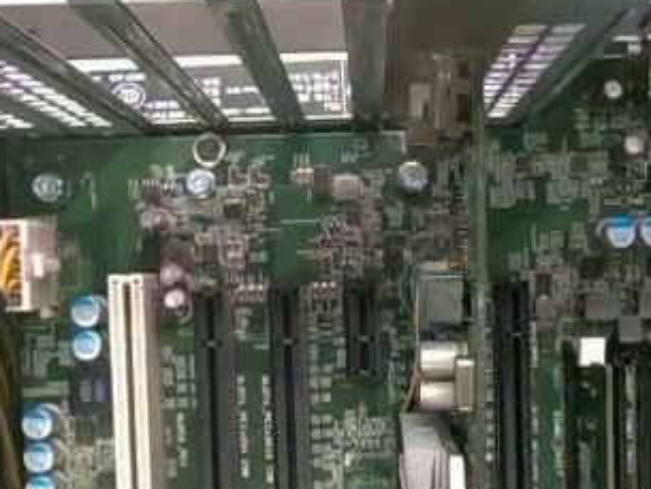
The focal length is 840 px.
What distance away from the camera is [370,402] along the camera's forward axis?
23.3 cm

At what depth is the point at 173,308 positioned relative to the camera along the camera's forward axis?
8.98 inches

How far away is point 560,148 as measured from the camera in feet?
0.764

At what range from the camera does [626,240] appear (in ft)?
0.725

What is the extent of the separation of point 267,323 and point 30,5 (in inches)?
4.68

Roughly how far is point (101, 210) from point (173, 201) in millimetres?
20

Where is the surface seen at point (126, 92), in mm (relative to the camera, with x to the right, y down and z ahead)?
(-44, -33, 195)

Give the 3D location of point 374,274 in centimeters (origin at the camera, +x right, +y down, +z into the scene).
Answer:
(1.4, 0.9, 23.5)

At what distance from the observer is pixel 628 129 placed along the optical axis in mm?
231

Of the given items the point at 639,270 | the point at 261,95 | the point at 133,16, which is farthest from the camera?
the point at 639,270

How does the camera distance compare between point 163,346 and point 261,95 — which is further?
point 163,346

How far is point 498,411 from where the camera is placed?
22.8cm

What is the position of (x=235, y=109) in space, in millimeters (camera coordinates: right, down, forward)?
(-22, -33, 214)

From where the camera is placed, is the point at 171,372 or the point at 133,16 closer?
the point at 133,16

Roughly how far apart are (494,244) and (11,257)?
0.126 metres

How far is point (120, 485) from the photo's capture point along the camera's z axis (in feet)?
0.734

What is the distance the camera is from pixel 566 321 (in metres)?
0.230

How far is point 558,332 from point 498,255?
0.027 m

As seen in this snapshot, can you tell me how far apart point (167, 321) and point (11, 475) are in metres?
0.060

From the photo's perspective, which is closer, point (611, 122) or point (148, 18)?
point (148, 18)

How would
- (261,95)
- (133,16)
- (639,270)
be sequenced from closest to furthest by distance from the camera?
(133,16)
(261,95)
(639,270)

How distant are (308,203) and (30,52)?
0.094 metres

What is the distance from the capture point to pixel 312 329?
23.5 cm
